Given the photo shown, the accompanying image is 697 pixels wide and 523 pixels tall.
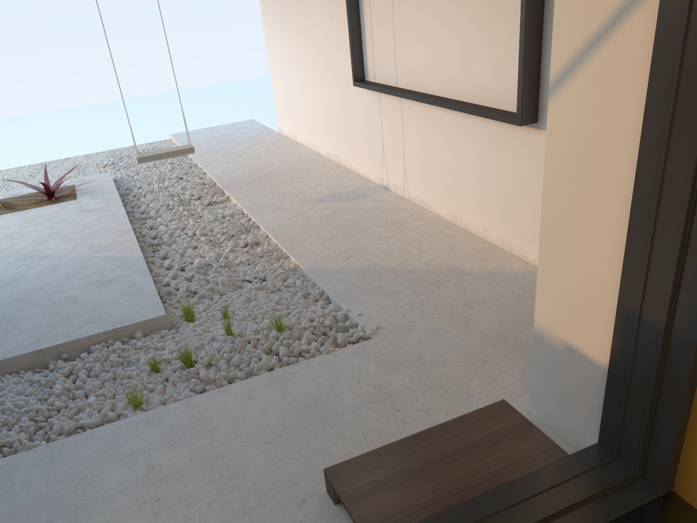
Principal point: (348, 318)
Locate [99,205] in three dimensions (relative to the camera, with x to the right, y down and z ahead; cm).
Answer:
(-202, -91, 487)

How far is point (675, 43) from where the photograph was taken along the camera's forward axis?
126 cm

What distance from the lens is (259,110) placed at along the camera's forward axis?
479 inches

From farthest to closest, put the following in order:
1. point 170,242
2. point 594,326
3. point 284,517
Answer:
point 170,242
point 284,517
point 594,326

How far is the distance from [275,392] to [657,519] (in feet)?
4.77

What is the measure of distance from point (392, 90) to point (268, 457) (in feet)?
9.07

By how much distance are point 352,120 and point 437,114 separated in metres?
1.35

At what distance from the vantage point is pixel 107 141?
35.8 feet

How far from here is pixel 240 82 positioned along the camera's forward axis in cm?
1611

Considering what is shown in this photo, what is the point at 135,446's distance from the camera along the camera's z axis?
2.28 meters

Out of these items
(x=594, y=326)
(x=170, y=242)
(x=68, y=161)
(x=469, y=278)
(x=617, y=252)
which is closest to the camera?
(x=617, y=252)

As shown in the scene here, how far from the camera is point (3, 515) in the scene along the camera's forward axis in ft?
6.65

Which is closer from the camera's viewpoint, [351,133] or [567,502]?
[567,502]

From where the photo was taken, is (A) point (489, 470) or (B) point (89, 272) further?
(B) point (89, 272)

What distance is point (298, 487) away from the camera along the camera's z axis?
2007mm

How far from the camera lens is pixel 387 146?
450cm

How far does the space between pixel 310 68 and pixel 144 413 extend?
4044 millimetres

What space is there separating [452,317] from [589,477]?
4.13 ft

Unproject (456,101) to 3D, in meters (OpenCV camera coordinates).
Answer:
(0.62, -1.24, 3.44)

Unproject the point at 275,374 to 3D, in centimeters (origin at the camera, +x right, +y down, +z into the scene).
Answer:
(-32, 24, 261)

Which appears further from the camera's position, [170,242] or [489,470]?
[170,242]

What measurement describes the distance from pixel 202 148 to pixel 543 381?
17.9 ft

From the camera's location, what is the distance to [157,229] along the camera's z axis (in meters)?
4.54
